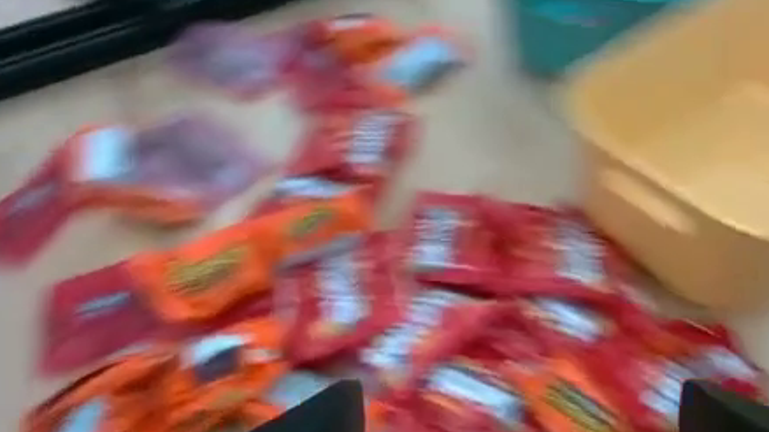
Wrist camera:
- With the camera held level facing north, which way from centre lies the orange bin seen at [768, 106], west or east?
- east
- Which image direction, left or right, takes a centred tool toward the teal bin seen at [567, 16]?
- right
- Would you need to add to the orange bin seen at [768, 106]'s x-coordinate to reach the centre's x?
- no
